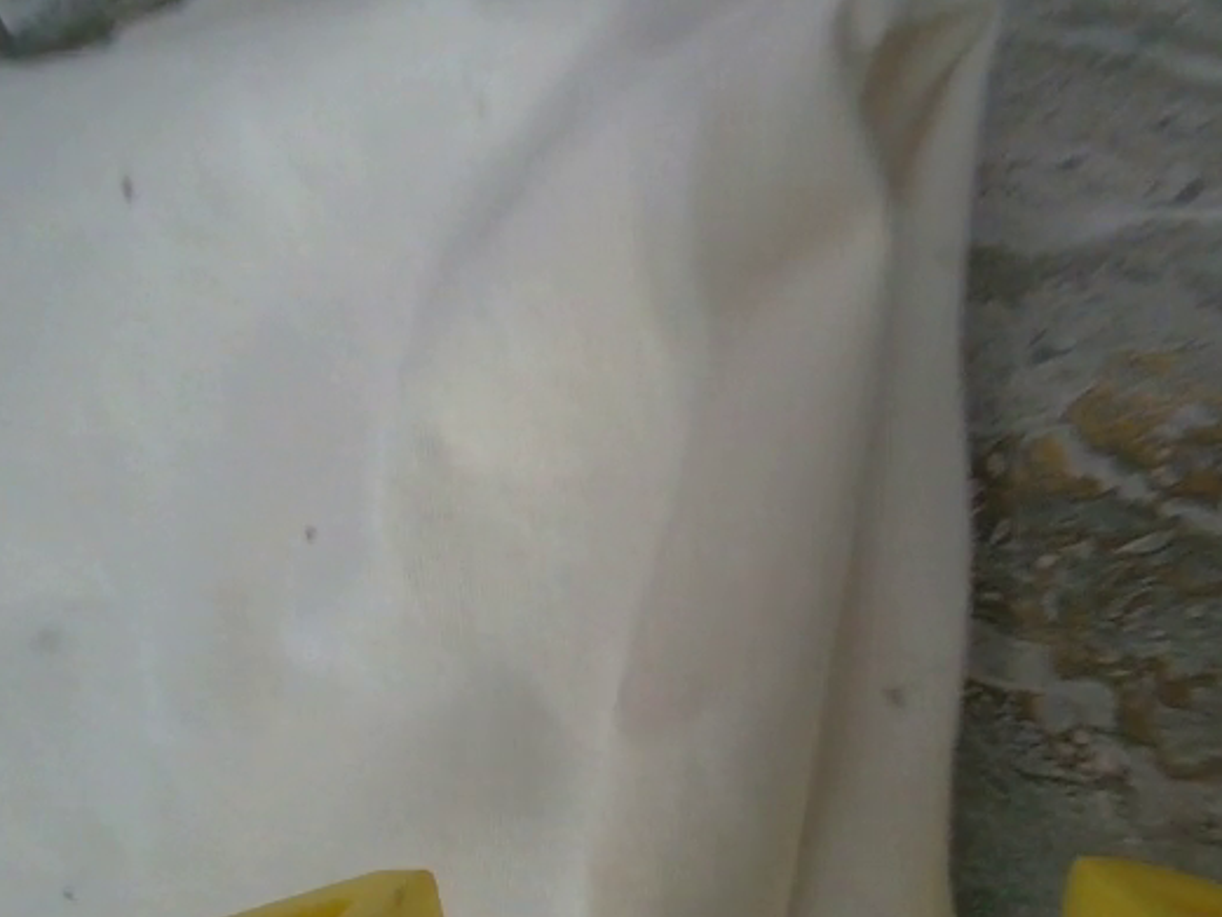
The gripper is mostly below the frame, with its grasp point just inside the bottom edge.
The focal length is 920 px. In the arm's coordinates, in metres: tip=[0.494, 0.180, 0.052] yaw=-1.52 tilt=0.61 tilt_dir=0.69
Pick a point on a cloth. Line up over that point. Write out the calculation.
Cloth: at (481, 512)
Where the gripper would land: (787, 878)
Error right in the image ≈ -0.049 m
Error up in the image ≈ 0.045 m
Image right, in the arm's axes = (cos(yaw), sin(yaw)) = (cos(-1.52), sin(-1.52)) = (0.051, -0.999)
Image up, in the arm's axes = (-sin(yaw), cos(yaw)) = (0.999, 0.051)
Move = error right * image right + error up * image up = -0.049 * (0.051, -0.999) + 0.045 * (0.999, 0.051) = (0.042, 0.051) m
Goal = tip + move = (0.494, 0.180) + (0.042, 0.051) = (0.536, 0.231) m
Distance to move = sqrt(0.042^2 + 0.051^2) = 0.066 m
Lined up to begin with (within 0.02 m)? 0.066 >= 0.02, so no
